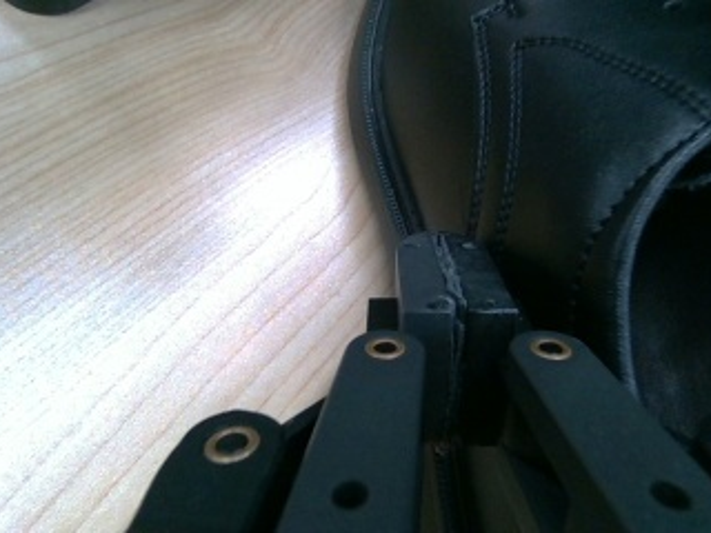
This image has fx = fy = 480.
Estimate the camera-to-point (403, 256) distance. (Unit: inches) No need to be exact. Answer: 4 inches
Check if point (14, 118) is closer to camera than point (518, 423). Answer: nope
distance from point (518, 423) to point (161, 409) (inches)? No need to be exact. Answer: 4 inches
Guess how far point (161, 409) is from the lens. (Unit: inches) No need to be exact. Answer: 5 inches
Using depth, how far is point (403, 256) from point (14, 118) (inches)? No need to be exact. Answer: 5 inches
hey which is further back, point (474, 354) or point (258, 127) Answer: point (258, 127)
